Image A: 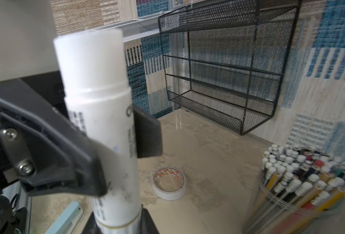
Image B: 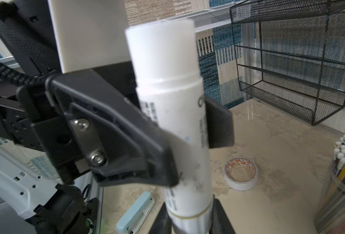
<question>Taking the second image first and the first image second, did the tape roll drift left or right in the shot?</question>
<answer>Left</answer>
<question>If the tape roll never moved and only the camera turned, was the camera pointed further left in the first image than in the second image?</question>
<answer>No</answer>
